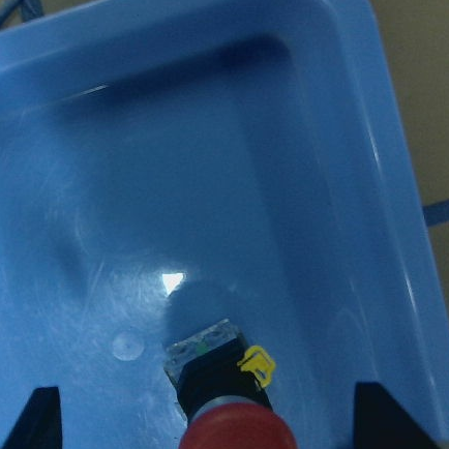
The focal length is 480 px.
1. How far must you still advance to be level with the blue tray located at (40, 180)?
5.2 centimeters
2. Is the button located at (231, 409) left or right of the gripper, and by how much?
Right: 0.8 centimeters
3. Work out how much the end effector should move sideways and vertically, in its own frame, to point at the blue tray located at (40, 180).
Left: 6.6 centimeters; up: 7.0 centimeters
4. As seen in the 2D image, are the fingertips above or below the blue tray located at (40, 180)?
Below
